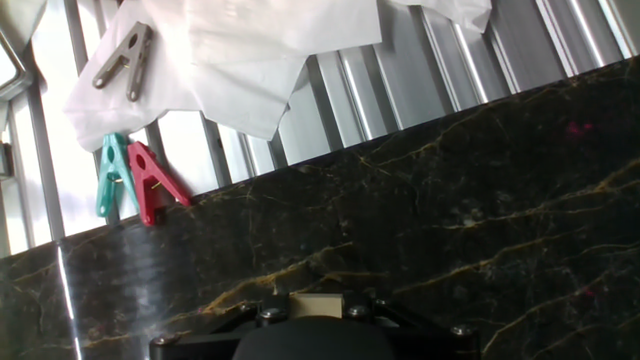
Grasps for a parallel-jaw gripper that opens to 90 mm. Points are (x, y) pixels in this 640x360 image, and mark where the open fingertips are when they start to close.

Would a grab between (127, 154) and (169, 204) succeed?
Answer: No

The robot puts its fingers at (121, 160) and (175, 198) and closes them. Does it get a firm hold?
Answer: No

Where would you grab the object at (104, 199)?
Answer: [[127, 208], [168, 150]]

